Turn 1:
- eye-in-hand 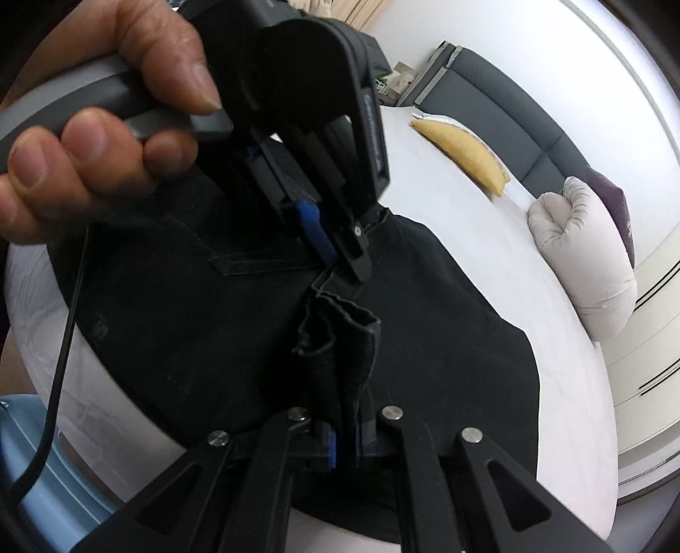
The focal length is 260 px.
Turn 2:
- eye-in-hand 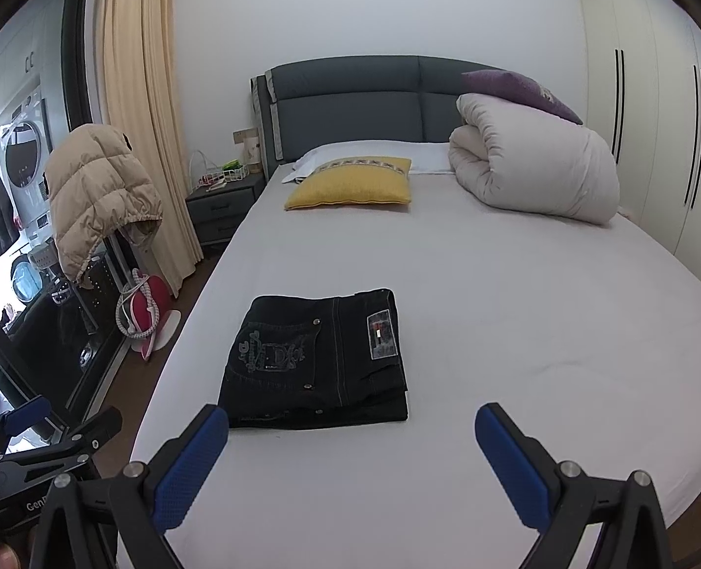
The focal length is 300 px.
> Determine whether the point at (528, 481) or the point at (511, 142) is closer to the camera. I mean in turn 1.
point at (528, 481)
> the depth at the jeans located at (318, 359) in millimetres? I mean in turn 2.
422
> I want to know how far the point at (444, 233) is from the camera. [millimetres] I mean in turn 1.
363
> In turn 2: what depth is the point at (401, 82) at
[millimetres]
1593
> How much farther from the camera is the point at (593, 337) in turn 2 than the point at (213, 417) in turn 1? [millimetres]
334
